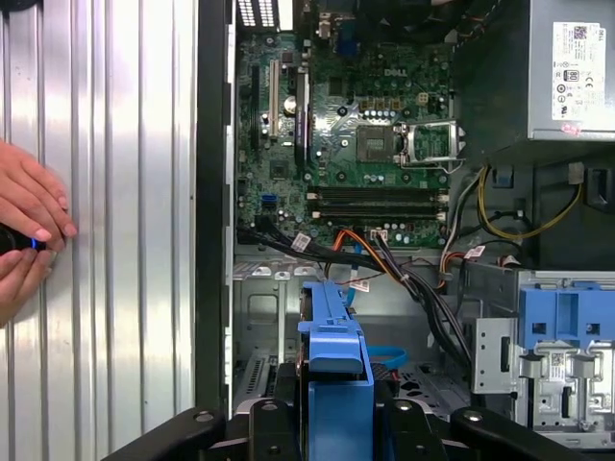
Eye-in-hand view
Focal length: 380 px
range to the surface at column 452, row 123 (cm): 42.1
deeper object, the surface at column 61, row 226 vs the surface at column 571, row 290: surface at column 61, row 226
the surface at column 73, row 323 distance from viewpoint (cm): 45.5
the surface at column 151, row 83 depth estimate (cm): 45.3
